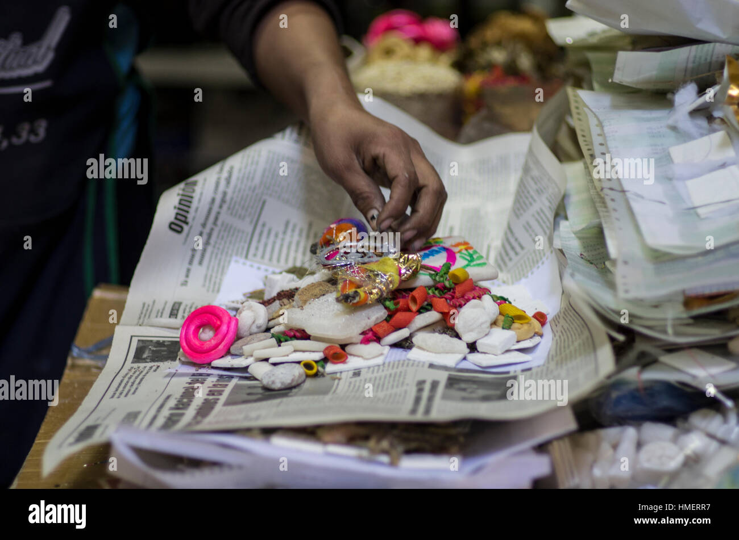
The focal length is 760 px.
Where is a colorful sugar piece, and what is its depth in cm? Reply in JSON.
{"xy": [215, 342], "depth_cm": 65.7}
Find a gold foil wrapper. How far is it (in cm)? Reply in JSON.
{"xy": [377, 277], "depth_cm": 66.1}
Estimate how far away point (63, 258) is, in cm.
93.6
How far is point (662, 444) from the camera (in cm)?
54.8
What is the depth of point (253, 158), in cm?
83.3
